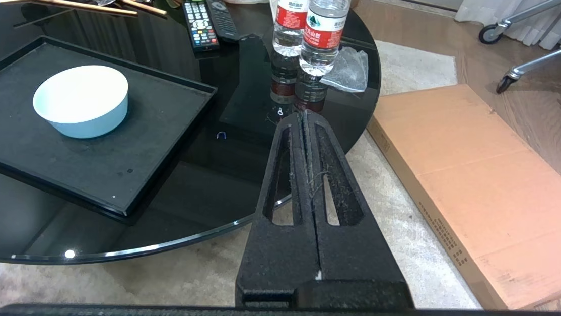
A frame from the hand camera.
**Hey, how wide's the bowl?**
4.9 inches

**In this picture, how far from the camera is the bowl?**
19.3 inches

**What's the camera's distance to the black tray?**
16.5 inches

